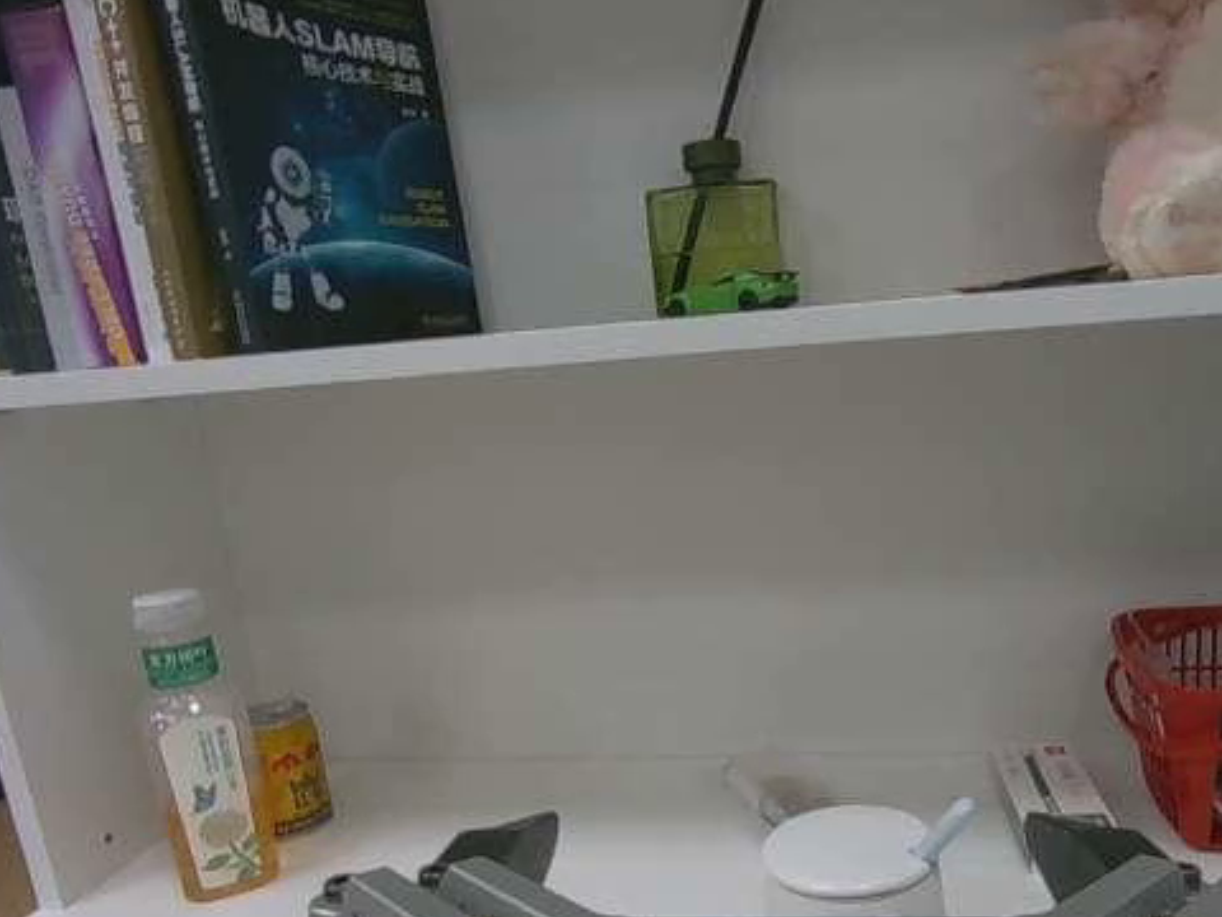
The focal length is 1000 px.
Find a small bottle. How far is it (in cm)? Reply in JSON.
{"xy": [197, 734], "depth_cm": 61.7}
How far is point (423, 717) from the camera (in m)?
0.83
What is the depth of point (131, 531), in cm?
71.7
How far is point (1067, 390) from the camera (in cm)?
69.4
